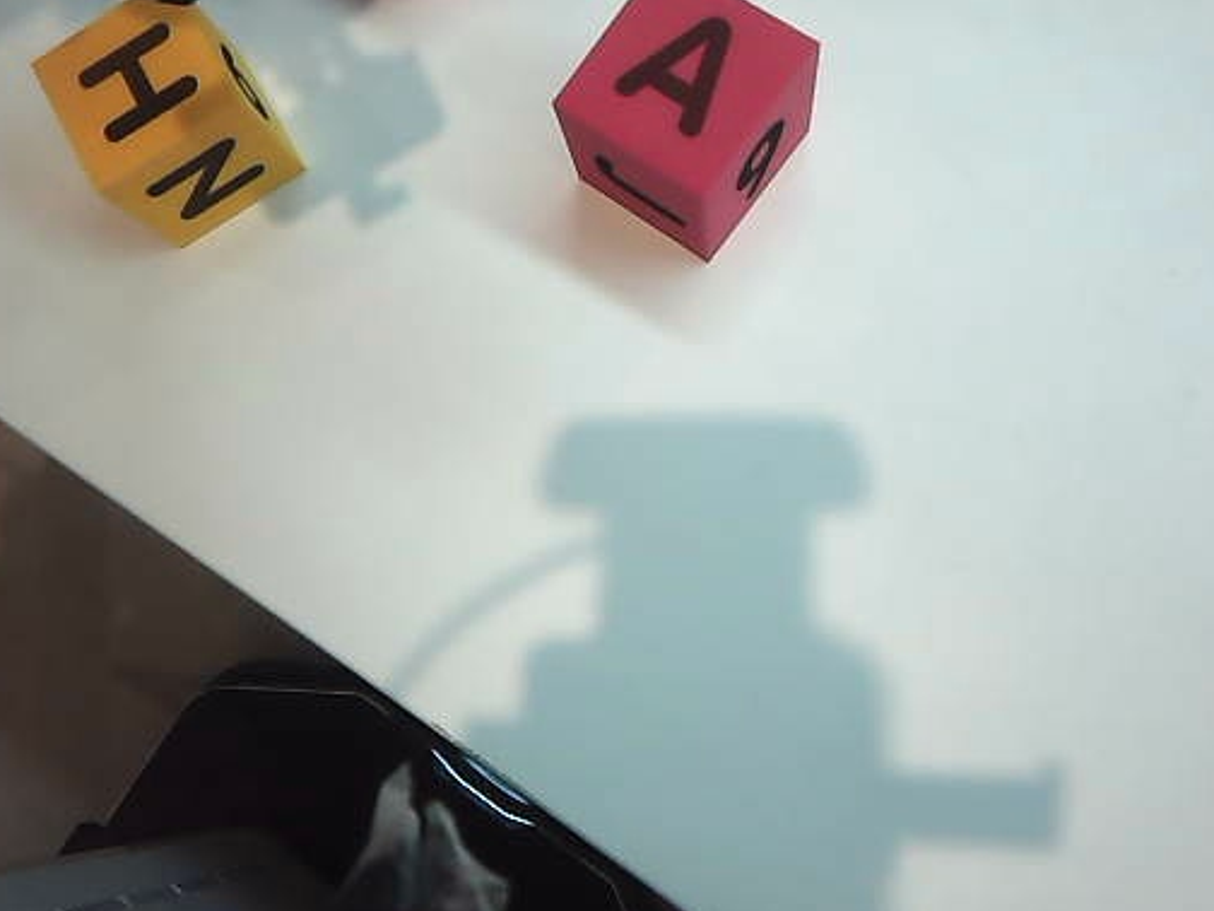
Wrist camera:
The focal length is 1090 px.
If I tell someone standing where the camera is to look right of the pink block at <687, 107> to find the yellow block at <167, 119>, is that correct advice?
no
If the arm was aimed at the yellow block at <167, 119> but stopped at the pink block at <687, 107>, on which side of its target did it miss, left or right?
right
